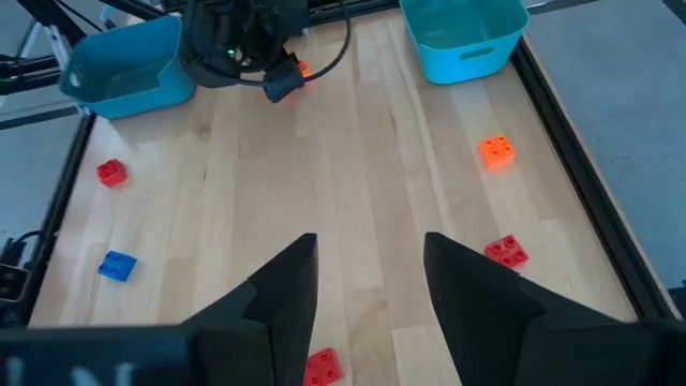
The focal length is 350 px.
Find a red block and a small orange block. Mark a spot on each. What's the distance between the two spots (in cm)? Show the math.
Red block: pixel (504, 251), depth ≈ 38.2 cm
Small orange block: pixel (496, 150), depth ≈ 43.9 cm
Gap in the image plane ≈ 11.8 cm
Depth gap = 43.9 − 38.2 = 5.7 cm
Distance = √(gap in the image plane² + depth gap²) = √(11.8² + 5.7²) = 13.1 cm
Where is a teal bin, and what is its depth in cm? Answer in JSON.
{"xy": [124, 79], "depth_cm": 66.4}
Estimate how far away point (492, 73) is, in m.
0.518
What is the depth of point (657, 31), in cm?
154.3
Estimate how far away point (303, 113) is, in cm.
55.1
